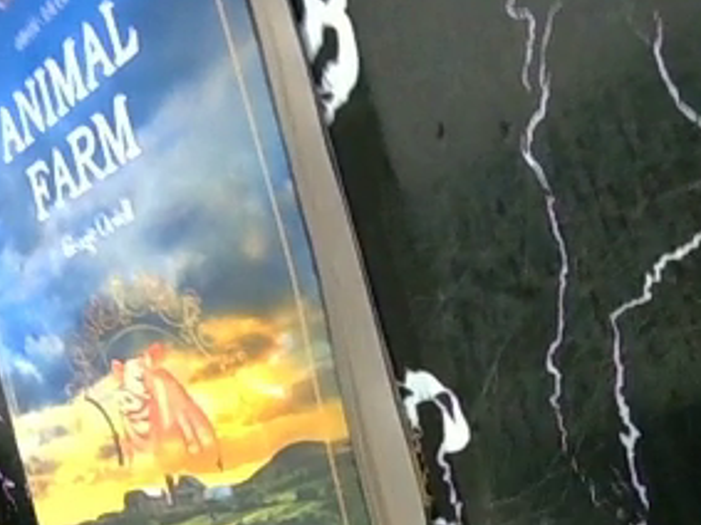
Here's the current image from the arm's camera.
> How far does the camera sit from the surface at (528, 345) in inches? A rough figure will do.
~6 inches
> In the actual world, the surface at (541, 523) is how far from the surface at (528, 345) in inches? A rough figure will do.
~1 inch
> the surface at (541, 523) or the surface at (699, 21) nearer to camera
the surface at (699, 21)
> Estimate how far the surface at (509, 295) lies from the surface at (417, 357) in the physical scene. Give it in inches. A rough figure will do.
~1 inch
